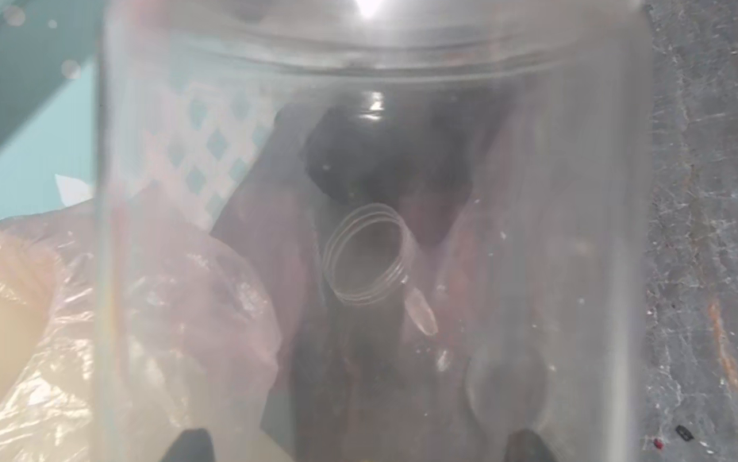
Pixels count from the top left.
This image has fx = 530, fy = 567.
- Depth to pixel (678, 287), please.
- 14.4 inches
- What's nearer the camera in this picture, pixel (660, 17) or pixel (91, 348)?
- pixel (91, 348)
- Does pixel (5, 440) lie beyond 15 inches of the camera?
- no
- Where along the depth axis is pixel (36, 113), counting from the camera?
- 21.6 inches
